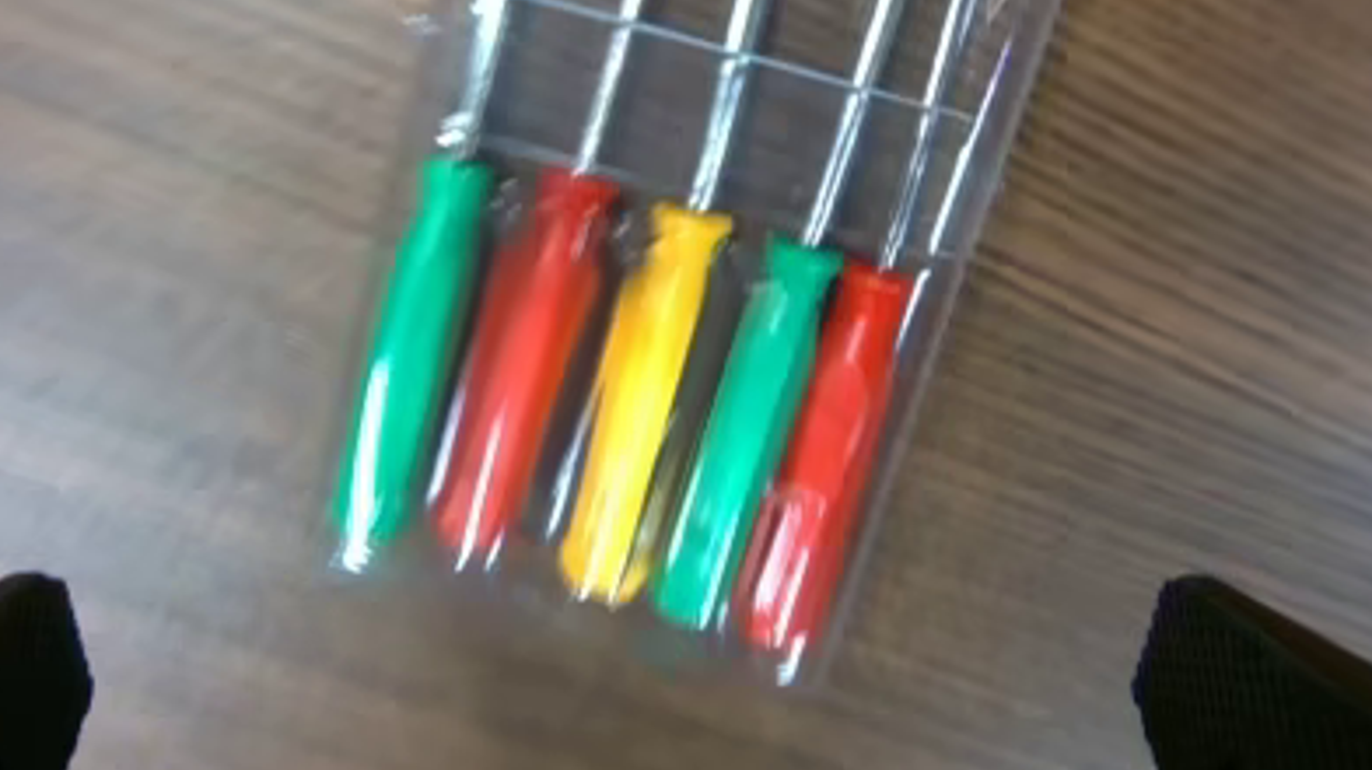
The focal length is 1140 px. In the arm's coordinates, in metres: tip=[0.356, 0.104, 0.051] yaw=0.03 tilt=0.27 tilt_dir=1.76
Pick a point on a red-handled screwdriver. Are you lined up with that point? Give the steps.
Red-handled screwdriver: at (810, 509)
Going straight down, the gripper lands at: (633, 386)
Offset right in the image ~ 0.025 m
Offset up in the image ~ -0.016 m
Image right, in the arm's axes = (cos(yaw), sin(yaw)) = (cos(0.03), sin(0.03)) = (1.000, 0.030)
Image up, in the arm's axes = (-sin(yaw), cos(yaw)) = (-0.030, 1.000)
Move = offset right * image right + offset up * image up = 0.025 * (1.000, 0.030) + (-0.016) * (-0.030, 1.000) = (0.025, -0.015) m
Goal = tip + move = (0.356, 0.104) + (0.025, -0.015) = (0.381, 0.089) m
Length of the move = sqrt(0.025**2 + (-0.015)**2) = 0.029 m
Lined up (within 0.02 m)? 0.029 >= 0.02, so no
